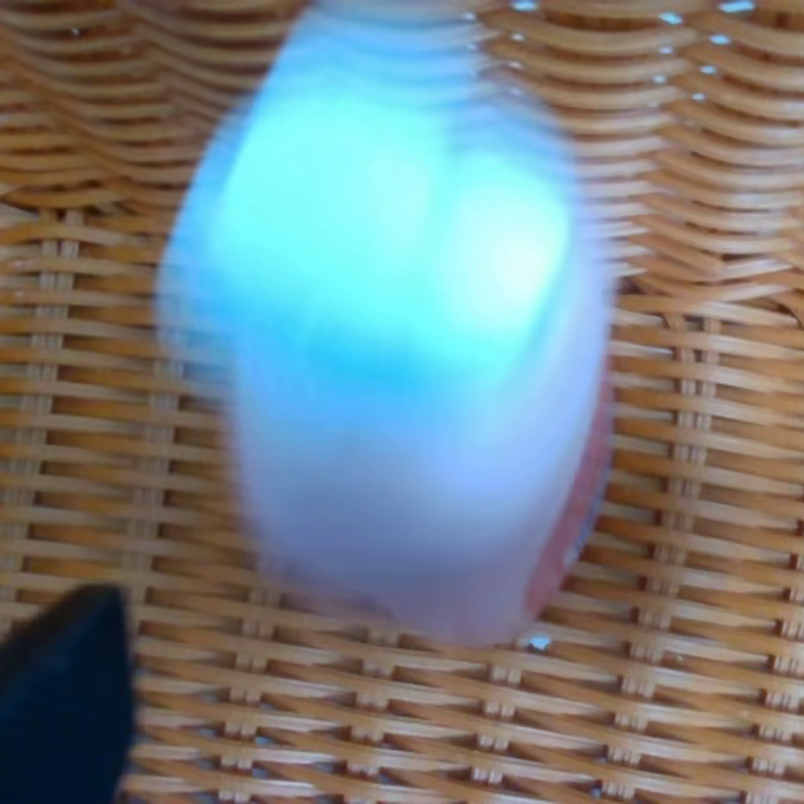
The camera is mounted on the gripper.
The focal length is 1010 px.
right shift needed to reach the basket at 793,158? yes
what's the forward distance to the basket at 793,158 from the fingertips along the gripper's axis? approx. 4.4 centimetres
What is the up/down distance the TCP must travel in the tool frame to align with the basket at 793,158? up: 5.2 centimetres
